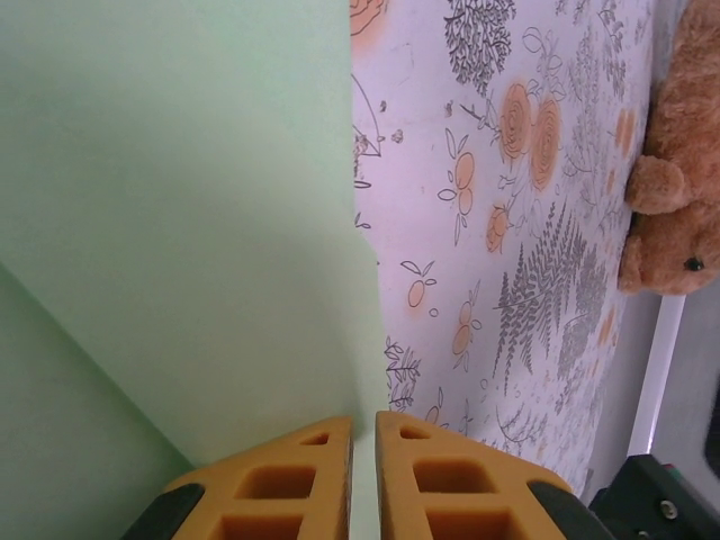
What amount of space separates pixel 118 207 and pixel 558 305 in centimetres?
26.9

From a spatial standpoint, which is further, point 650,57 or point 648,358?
point 648,358

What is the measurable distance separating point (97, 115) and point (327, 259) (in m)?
0.045

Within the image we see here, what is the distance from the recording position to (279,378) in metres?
0.080

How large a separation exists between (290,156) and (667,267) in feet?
1.620

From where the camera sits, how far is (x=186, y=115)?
0.060m

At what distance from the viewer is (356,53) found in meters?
0.090

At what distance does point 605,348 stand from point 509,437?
0.319 metres

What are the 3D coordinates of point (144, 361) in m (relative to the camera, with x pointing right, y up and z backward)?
(-0.030, -0.013, -0.064)

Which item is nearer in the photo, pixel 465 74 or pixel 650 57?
pixel 465 74

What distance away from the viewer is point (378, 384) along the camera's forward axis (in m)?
0.108

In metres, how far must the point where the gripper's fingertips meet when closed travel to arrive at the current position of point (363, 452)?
0.005

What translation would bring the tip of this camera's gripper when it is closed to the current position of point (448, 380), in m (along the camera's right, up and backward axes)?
(0.032, -0.005, -0.066)

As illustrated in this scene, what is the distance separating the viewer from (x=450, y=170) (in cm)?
13.1

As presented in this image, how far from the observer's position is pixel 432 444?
0.074m

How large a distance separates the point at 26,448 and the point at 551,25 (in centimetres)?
20.6

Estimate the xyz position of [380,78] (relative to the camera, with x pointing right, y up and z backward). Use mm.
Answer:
(6, 42, -98)

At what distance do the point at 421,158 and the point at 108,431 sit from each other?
0.092 m

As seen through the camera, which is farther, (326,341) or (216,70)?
(326,341)

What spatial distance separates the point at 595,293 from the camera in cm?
37.0

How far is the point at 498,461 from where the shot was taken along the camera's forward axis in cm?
6.8

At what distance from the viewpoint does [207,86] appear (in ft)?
0.205

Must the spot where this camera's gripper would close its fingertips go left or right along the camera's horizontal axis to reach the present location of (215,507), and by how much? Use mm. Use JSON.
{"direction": "left", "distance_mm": 20}

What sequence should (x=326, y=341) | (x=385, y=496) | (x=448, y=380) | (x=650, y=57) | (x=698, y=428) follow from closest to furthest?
(x=385, y=496)
(x=326, y=341)
(x=448, y=380)
(x=650, y=57)
(x=698, y=428)

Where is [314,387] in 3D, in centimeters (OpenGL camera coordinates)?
(-0.8, -2.3, -8.7)

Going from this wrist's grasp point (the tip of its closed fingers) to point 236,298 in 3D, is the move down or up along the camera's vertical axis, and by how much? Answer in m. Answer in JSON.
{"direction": "up", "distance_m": 0.030}

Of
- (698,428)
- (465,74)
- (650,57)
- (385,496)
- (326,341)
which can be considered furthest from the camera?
(698,428)
